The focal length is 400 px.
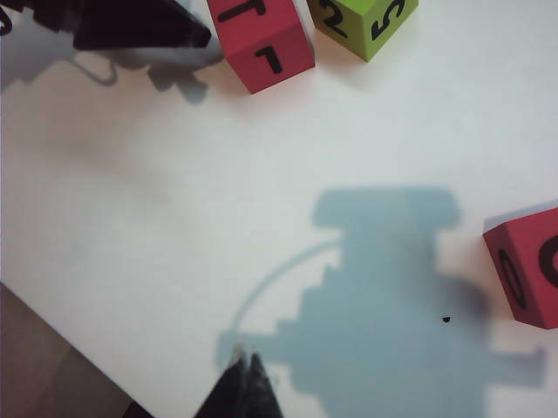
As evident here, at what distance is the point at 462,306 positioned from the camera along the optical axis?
0.741 feet

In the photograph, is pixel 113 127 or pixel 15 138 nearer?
pixel 113 127

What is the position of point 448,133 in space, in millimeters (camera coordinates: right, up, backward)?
(101, 46, -246)

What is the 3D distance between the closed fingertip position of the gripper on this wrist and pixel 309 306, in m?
0.157

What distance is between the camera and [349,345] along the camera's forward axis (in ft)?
0.781

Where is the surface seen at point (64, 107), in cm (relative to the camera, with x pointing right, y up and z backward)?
(-18.3, 8.4, -33.3)

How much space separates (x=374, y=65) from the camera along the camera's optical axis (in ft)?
0.876

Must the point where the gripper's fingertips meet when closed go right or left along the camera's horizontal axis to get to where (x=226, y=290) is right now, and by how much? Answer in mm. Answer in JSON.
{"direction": "left", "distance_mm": 30}

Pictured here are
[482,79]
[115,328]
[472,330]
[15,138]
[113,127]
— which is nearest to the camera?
[472,330]

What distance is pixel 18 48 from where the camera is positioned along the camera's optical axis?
1.188 feet

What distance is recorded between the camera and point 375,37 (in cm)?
25.1

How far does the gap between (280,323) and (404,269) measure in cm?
8.4

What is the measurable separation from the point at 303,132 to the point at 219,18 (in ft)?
0.290

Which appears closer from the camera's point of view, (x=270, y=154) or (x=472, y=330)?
(x=472, y=330)

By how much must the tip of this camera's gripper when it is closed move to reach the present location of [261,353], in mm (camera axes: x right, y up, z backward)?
(-5, -55, -155)

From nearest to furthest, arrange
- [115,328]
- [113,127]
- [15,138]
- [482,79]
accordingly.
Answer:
[482,79]
[115,328]
[113,127]
[15,138]

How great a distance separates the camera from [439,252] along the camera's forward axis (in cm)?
23.4

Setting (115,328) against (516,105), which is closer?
(516,105)

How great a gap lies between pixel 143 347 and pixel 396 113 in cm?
23.1

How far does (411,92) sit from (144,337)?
24.3cm

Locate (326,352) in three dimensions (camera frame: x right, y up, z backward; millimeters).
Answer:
(26, -88, -241)

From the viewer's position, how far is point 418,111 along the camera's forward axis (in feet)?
0.831

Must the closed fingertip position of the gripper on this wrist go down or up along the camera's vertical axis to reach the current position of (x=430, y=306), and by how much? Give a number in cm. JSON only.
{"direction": "down", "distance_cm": 2.0}

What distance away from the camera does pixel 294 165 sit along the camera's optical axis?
0.882 ft

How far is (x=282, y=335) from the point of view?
0.818 ft

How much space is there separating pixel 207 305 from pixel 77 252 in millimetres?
116

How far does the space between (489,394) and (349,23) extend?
225 mm
